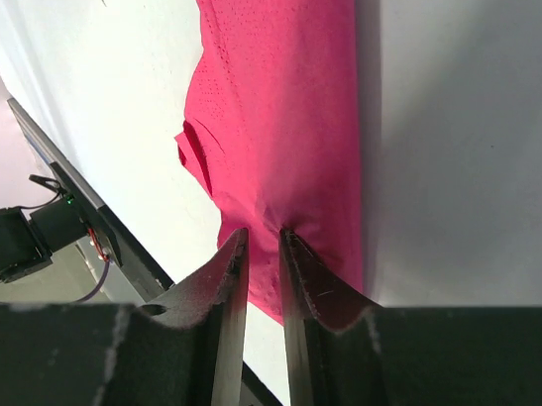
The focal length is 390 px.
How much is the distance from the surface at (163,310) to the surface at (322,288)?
Around 35 millimeters
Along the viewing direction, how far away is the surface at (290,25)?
Around 97 millimeters
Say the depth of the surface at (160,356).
Around 41 millimeters
